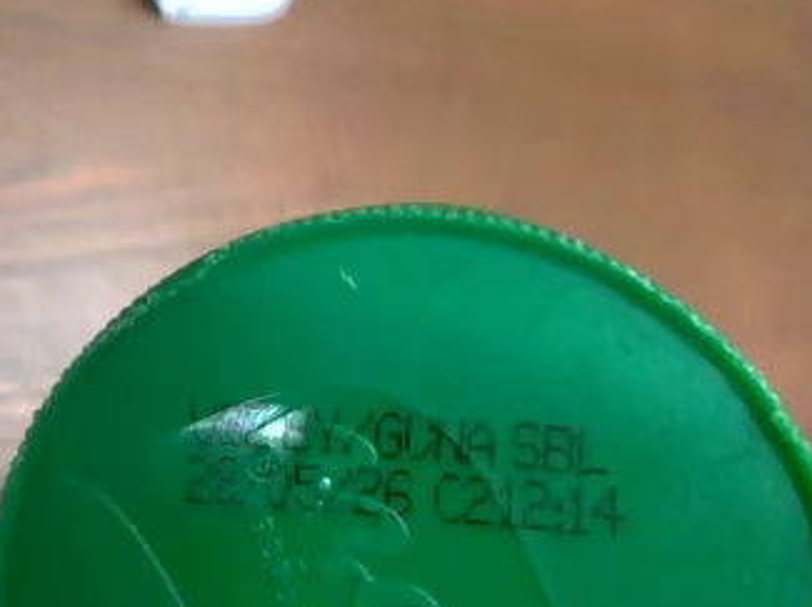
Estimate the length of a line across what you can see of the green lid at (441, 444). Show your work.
Physical span ≈ 6.5 cm
Edge pixels: (26, 444), (803, 444)
Span in pixels = 803 - 26 = 777 px
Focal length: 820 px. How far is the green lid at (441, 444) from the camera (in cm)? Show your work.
Distance from the camera = focal length × physical span / span in pixels = 820 × 6.5 / 777 = 6.9 cm
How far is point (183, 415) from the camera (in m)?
0.068
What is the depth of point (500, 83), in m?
0.653
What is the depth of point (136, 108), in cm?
48.1
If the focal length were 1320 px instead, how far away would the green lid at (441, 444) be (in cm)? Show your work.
Distance from the camera = focal length × physical span / span in pixels = 1320 × 6.5 / 777 = 11.0 cm
